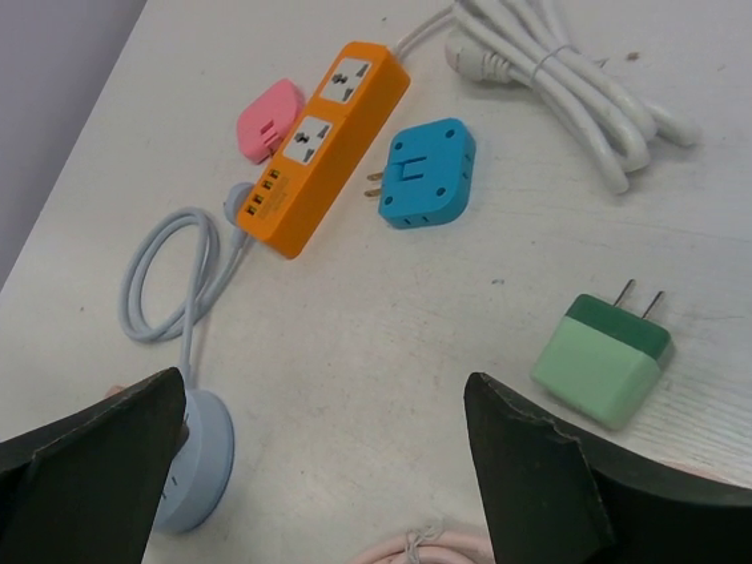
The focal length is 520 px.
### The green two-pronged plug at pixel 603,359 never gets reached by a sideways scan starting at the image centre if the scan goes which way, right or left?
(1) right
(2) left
2

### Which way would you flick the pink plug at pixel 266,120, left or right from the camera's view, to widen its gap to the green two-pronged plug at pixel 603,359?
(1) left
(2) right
1

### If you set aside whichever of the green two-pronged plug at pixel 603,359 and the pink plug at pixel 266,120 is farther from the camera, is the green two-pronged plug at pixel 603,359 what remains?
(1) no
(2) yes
2

